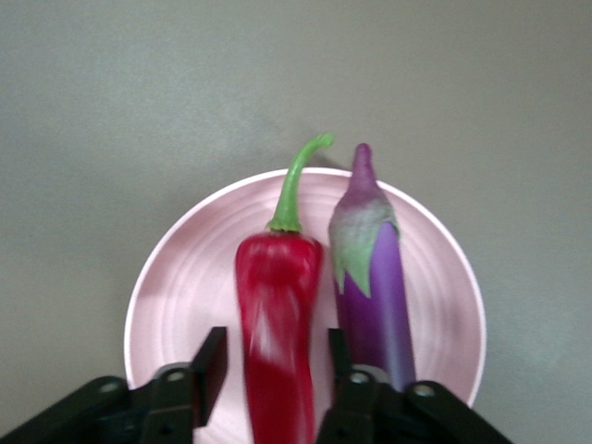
Viewed through the wrist-mounted camera, the red chili pepper is displaced vertically from the gripper's boresight by 4.5 cm up.
The side of the gripper that the pink plate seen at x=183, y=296 is on is the left.
Along the gripper's pointing direction, the pink plate lies ahead of the fingertips by 4.1 cm.
